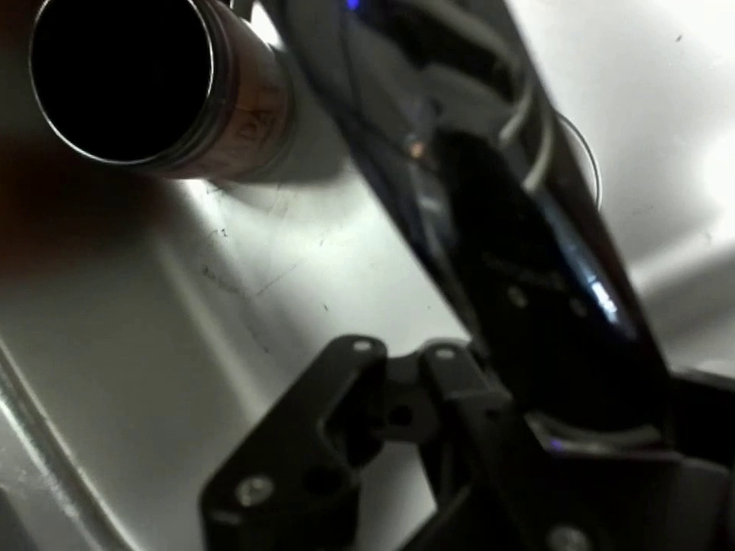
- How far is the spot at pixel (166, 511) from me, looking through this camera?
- 27.4 centimeters
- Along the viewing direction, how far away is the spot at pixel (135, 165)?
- 26.9 centimeters
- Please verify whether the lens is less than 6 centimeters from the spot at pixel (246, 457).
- Nope
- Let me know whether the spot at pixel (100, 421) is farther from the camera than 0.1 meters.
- Yep
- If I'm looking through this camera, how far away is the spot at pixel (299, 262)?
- 38.0 centimeters
